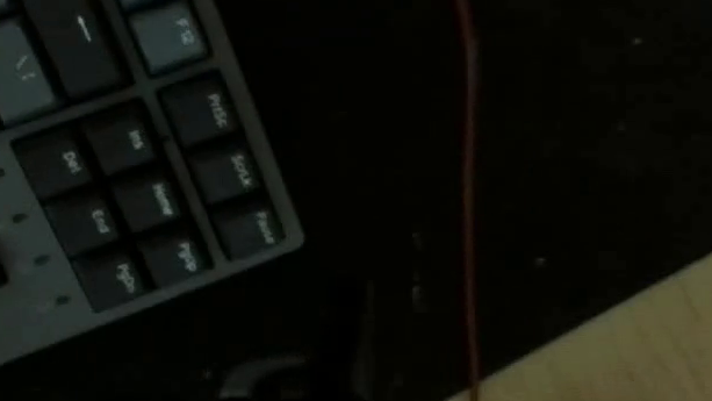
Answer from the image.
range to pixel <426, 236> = 31.4 centimetres
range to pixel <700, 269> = 35.2 centimetres
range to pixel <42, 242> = 25.9 centimetres
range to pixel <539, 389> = 34.6 centimetres
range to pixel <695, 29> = 32.0 centimetres
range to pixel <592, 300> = 34.1 centimetres
